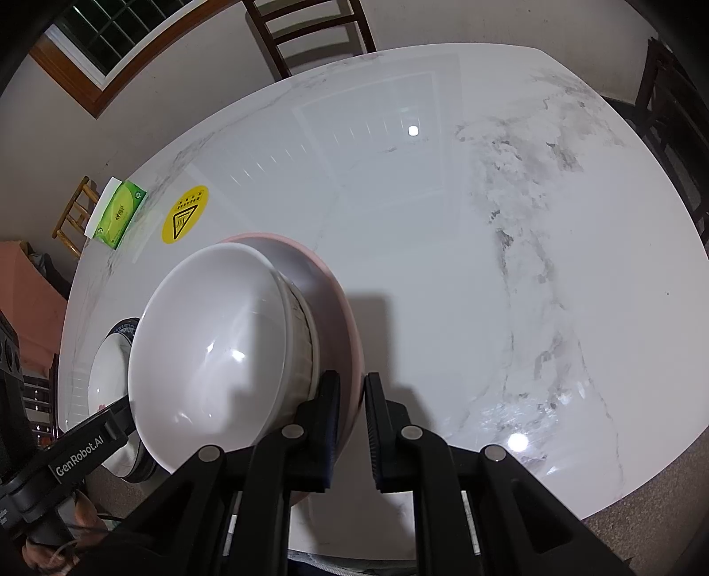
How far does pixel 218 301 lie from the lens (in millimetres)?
153

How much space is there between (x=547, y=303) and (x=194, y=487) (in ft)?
0.71

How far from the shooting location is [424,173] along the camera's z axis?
22.1 cm

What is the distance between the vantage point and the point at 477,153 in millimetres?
212

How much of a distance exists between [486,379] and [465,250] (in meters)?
0.10

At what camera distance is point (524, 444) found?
0.445 feet

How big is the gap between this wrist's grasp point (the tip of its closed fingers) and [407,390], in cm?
5.9

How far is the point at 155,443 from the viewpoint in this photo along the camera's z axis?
0.336 ft

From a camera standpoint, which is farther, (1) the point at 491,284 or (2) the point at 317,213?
(2) the point at 317,213

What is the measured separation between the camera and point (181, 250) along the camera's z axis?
0.954 ft

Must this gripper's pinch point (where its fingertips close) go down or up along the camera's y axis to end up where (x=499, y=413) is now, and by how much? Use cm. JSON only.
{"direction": "down", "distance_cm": 3.3}

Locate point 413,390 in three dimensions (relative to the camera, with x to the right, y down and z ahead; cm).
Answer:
(4.2, 5.5, 17.0)

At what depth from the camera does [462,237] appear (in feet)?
0.63

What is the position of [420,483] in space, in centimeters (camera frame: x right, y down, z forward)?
(1.8, 4.5, 5.7)

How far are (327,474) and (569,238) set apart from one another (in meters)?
0.23

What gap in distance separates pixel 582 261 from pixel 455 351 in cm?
13.3

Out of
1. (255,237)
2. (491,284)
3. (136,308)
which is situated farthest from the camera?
(136,308)

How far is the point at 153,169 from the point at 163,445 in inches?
24.50

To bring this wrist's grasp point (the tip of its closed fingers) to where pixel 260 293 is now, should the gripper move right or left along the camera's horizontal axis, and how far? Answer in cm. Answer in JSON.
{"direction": "left", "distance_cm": 5.3}

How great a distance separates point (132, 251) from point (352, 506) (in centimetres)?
47.9

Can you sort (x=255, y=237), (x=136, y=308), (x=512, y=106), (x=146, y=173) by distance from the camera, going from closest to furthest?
(x=255, y=237)
(x=512, y=106)
(x=136, y=308)
(x=146, y=173)

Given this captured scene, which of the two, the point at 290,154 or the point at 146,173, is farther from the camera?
the point at 146,173

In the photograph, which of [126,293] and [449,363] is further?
[126,293]

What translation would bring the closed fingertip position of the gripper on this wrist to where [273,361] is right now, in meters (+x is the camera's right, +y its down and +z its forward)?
(-0.046, -0.004, 0.025)

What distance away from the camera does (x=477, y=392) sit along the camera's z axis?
157 mm

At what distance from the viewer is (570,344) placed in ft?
0.47

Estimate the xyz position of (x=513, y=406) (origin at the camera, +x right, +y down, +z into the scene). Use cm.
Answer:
(10.7, 6.5, 14.6)
